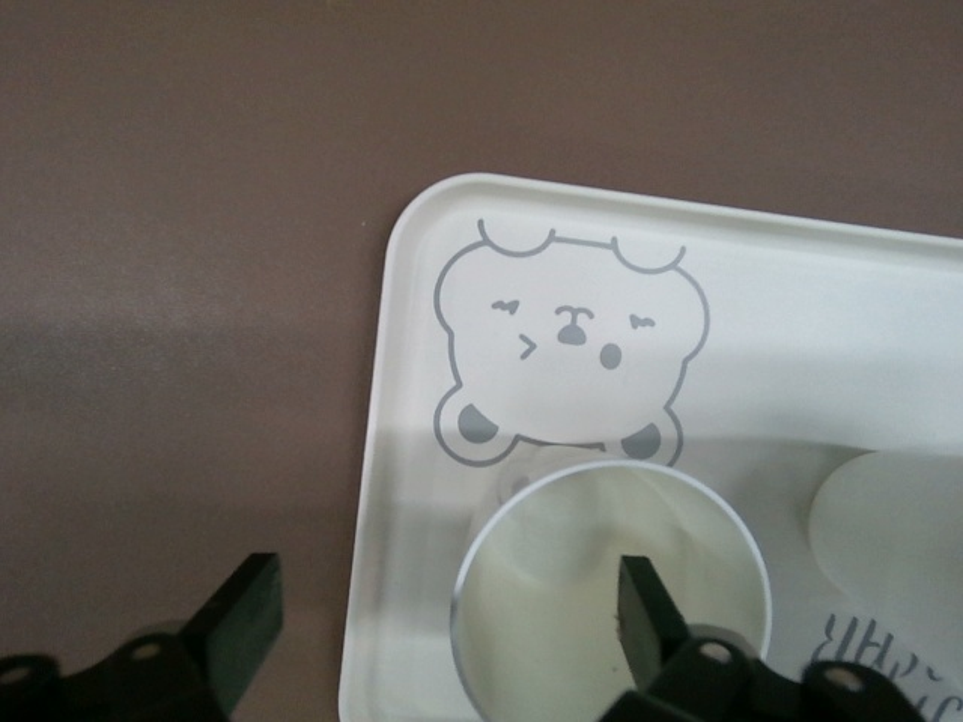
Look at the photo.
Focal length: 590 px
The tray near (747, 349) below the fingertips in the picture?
no
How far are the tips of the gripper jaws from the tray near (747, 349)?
142 mm
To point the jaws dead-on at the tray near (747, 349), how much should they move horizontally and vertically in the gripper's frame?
110 mm right / 64 mm up
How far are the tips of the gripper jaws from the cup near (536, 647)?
45 mm
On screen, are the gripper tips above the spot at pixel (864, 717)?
yes
